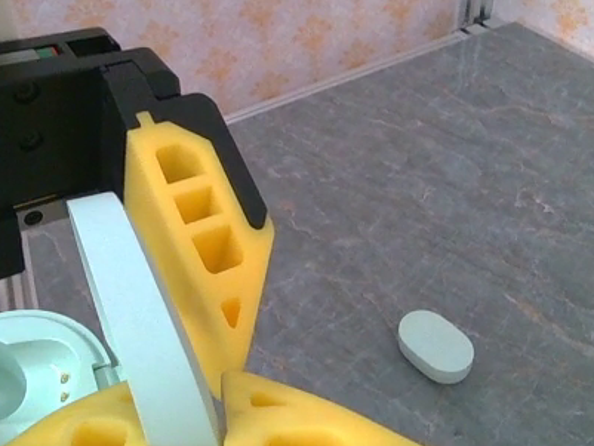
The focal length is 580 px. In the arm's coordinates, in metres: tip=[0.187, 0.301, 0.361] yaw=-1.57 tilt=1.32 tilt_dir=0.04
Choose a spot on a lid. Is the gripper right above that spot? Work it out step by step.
Lid: pixel (147, 320)
Where the gripper would land: (214, 399)
Error right in the picture ≈ -0.005 m
Error up in the picture ≈ -0.003 m
Picture right, in the arm's axes = (cos(yaw), sin(yaw)) = (cos(-1.57), sin(-1.57)) = (0.001, -1.000)
Picture up, in the arm's axes = (-sin(yaw), cos(yaw)) = (1.000, 0.001)
Move = error right · picture right + error up · picture up = -0.005 · (0.001, -1.000) + (-0.003) · (1.000, 0.001) = (-0.003, 0.005) m
Target = tip + move = (0.187, 0.301) + (-0.003, 0.005) = (0.184, 0.306) m
Distance to move = √((-0.003)² + 0.005²) = 0.006 m
Lined up (within 0.02 m)? 0.006 < 0.02, so yes
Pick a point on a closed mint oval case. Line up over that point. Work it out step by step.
Closed mint oval case: pixel (436, 347)
Where the gripper would land: (214, 399)
Error right in the picture ≈ 0.120 m
Error up in the picture ≈ 0.203 m
Picture right, in the arm's axes = (cos(yaw), sin(yaw)) = (cos(-1.57), sin(-1.57)) = (0.001, -1.000)
Picture up, in the arm's axes = (-sin(yaw), cos(yaw)) = (1.000, 0.001)
Move = error right · picture right + error up · picture up = 0.120 · (0.001, -1.000) + 0.203 · (1.000, 0.001) = (0.203, -0.120) m
Target = tip + move = (0.187, 0.301) + (0.203, -0.120) = (0.390, 0.181) m
Distance to move = √(0.203² + (-0.120)²) = 0.236 m
Already lined up (within 0.02 m)? 0.236 ≥ 0.02, so no
